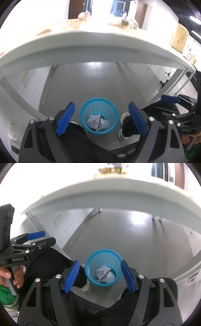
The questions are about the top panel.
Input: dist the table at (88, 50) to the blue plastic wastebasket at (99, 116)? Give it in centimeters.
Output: 62.1 centimetres
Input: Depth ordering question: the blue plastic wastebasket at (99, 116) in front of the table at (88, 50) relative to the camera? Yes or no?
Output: no
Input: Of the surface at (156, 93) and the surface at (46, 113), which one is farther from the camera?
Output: the surface at (156, 93)
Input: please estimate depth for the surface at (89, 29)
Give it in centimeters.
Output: 8.5 centimetres
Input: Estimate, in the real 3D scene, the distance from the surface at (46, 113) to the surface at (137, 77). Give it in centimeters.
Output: 139.6 centimetres
